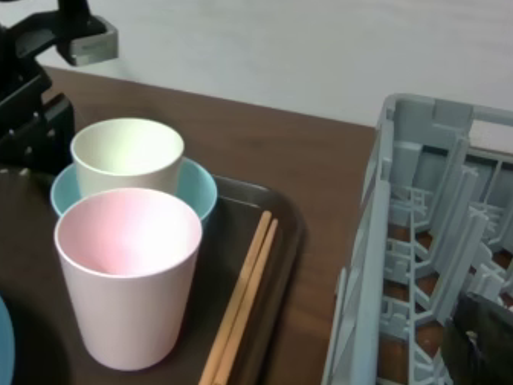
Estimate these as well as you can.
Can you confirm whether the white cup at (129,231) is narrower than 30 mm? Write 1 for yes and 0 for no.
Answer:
0
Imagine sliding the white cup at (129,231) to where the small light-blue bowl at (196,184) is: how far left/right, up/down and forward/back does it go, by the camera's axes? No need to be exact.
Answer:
Right 40 mm, up 24 mm and forward 86 mm.
